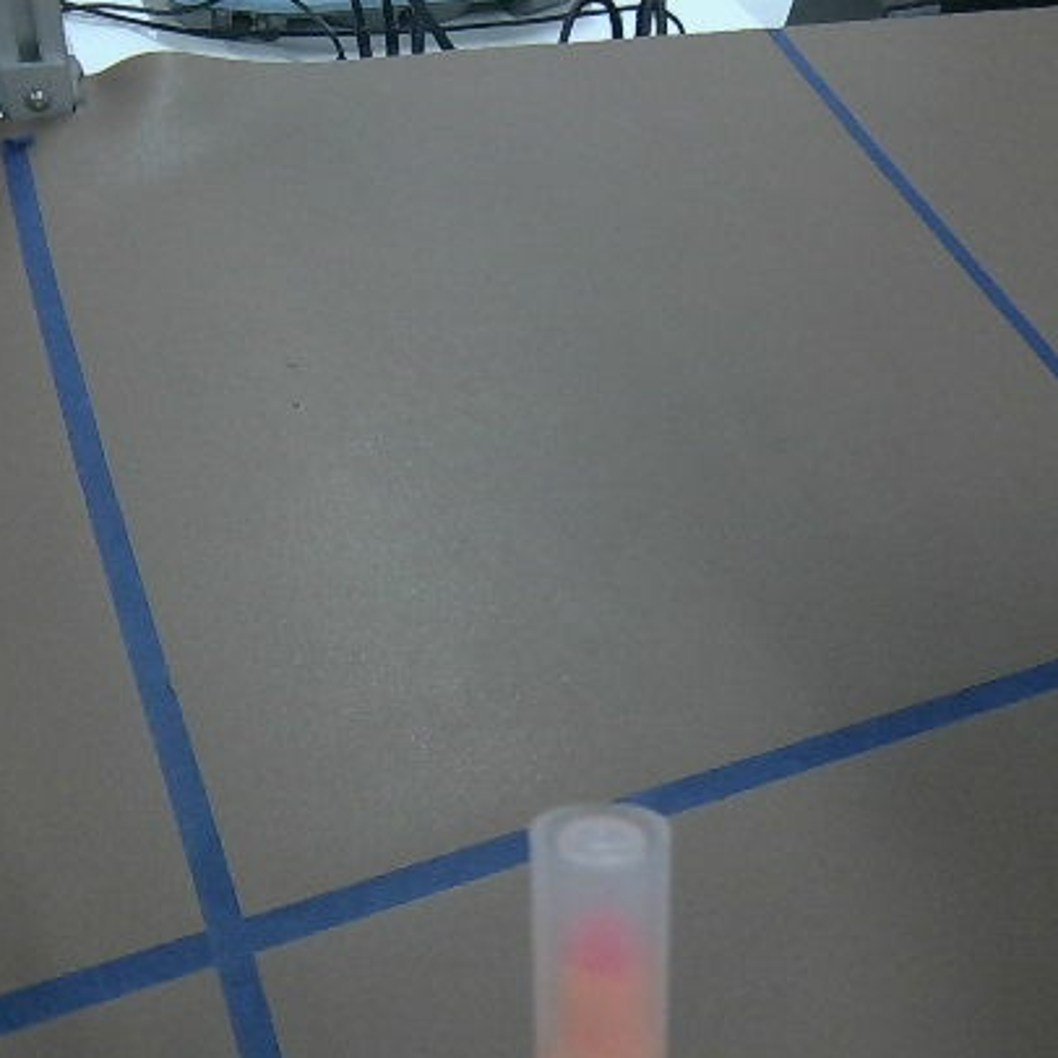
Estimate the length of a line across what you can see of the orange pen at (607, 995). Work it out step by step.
True size ≈ 1.7 cm
Endpoints: (535, 995), (665, 995)
Size in the image = 665 - 535 = 130 px
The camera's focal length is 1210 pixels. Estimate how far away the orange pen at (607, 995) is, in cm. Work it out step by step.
Depth = focal length · true size / size in the image = 1210 · 1.7 / 130 = 15.8 cm
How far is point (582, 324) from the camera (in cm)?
49.7
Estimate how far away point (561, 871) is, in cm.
15.5
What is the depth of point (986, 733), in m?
0.407
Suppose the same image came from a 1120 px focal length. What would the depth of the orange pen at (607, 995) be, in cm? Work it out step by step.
Depth = focal length · true size / size in the image = 1120 · 1.7 / 130 = 14.6 cm
